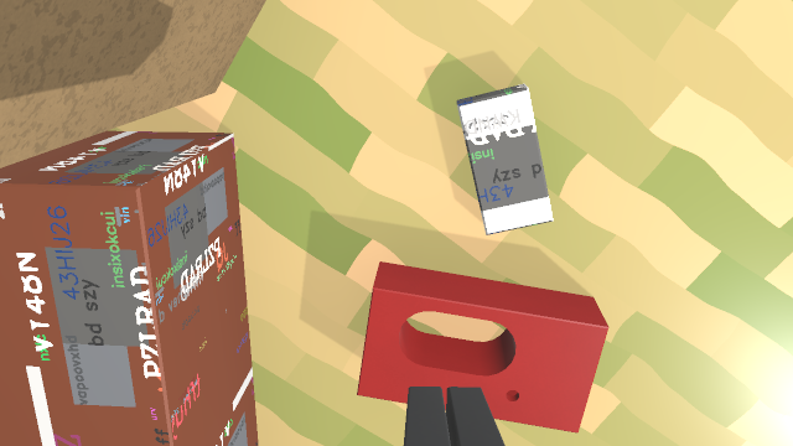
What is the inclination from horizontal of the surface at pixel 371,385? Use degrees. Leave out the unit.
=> 0
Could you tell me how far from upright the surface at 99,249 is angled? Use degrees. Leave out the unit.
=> 90
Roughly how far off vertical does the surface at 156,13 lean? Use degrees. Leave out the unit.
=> 0
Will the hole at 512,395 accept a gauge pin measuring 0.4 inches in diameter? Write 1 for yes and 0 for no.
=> 0
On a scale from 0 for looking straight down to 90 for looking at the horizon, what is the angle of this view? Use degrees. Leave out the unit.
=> 19
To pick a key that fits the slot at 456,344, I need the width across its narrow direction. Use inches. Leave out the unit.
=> 0.9
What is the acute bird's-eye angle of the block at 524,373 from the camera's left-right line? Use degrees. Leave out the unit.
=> 8
